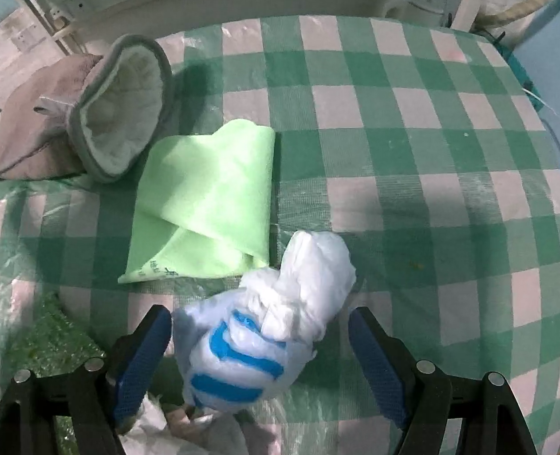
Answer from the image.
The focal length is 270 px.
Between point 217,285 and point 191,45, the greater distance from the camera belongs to point 191,45.
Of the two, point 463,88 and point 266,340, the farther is point 463,88.
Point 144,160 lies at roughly 16.1 cm from the camera.
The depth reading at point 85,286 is 13.9 cm.
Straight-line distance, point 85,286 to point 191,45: 19.0 cm.
